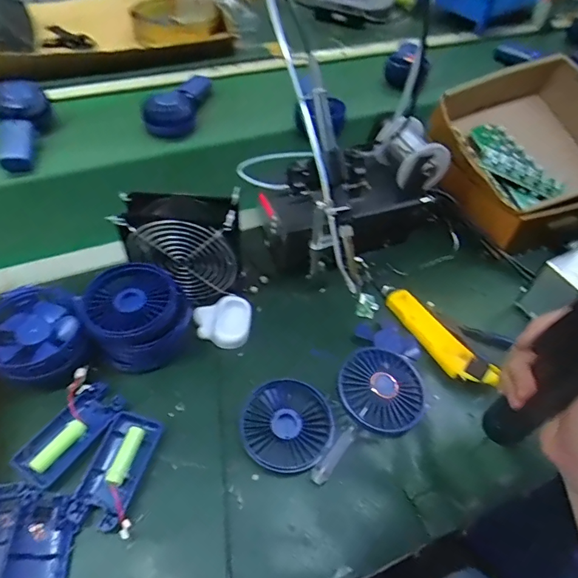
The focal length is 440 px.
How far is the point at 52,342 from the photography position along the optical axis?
0.415m

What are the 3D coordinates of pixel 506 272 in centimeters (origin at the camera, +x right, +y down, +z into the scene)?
(27.7, -2.1, 56.0)

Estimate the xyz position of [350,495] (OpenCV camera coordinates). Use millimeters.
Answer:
(54, 180, 383)

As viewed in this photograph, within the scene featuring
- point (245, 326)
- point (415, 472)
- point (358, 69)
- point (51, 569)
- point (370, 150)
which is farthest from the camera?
point (358, 69)

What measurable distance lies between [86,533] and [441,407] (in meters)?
0.339

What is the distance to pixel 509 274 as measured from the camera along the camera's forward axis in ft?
1.825

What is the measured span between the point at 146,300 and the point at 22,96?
19.54 inches

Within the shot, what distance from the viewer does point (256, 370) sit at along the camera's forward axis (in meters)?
0.456

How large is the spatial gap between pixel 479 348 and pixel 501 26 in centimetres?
93.3

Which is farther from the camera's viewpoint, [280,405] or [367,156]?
[367,156]

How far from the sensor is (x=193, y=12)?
89.8 centimetres

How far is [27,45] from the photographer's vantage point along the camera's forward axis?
2.629 ft

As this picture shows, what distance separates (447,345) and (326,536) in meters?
0.226

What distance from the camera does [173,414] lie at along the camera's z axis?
1.392 ft

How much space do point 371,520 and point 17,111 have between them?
2.421ft

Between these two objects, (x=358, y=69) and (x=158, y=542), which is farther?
(x=358, y=69)

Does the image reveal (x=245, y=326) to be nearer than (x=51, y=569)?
No

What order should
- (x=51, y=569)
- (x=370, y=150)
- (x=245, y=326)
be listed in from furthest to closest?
(x=370, y=150)
(x=245, y=326)
(x=51, y=569)

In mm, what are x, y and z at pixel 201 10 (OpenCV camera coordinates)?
(-177, -566, 890)

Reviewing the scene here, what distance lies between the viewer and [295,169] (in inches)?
16.15

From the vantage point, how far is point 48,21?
953 mm

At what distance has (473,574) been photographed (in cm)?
47.1

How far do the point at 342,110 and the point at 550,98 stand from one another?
302 millimetres
